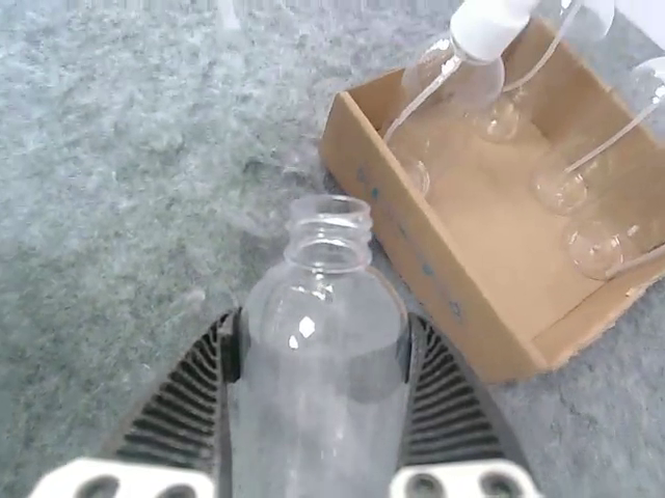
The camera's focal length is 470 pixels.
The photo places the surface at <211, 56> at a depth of 0.291 metres.
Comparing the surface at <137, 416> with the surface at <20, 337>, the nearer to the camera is the surface at <137, 416>.
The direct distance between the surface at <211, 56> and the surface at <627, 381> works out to 0.308 metres.
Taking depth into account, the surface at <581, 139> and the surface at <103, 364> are 0.298 metres apart.
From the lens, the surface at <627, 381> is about 0.260 metres away.
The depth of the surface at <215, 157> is 0.262 metres.
